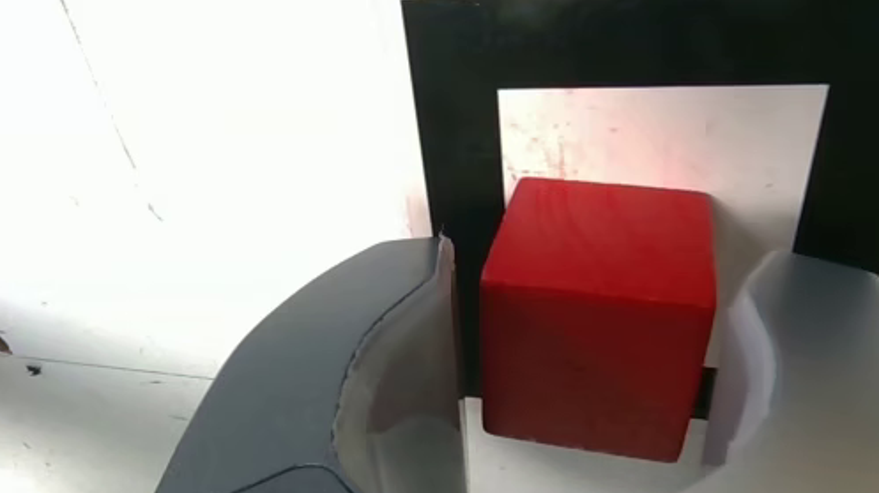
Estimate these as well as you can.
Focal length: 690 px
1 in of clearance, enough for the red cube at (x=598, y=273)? no
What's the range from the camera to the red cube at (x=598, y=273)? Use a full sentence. The red cube at (x=598, y=273) has a depth from the camera of 0.122 m.
